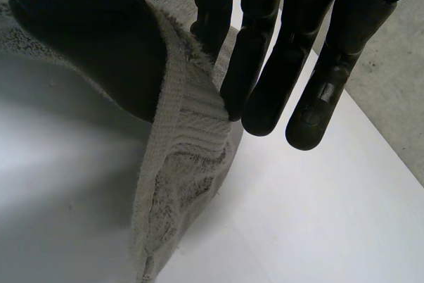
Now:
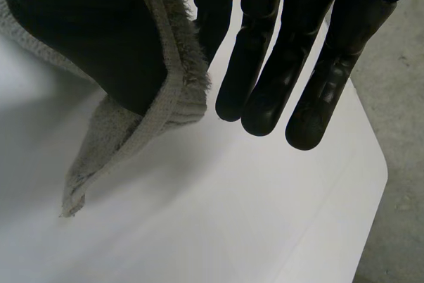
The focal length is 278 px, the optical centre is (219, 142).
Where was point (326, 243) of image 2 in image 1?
out of view
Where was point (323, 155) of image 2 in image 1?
[408, 251]
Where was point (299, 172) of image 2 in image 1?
[394, 278]
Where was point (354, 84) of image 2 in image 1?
[404, 163]
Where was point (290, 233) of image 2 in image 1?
out of view
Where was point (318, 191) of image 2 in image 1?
out of view
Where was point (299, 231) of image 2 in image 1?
out of view
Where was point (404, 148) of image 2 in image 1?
out of view
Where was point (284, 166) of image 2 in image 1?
[378, 272]
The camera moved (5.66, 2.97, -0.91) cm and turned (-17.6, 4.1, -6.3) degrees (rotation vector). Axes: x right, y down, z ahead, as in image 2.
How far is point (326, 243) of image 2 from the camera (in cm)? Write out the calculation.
Match in image 1: out of view, so can't triangulate
Depth by eye ≈ 38.5 cm
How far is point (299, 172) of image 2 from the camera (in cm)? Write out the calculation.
Match in image 1: (394, 278)
Lens distortion: small
Without the rotation = (394, 278) rotated by (17.6, -4.1, 6.3) degrees = (343, 195)
Disparity in x = 343 - 299 = 44 px
Pixels from centre = 343 - 219 = 124 px
Depth = (focal length * move right - pixels from centre * move ahead) / disparity = (278 * 5.66 - 124 * (-0.91)) / 44 = (1573.48 - (-112.84)) / 44 = 1686.32 / 44 = 38.3 cm
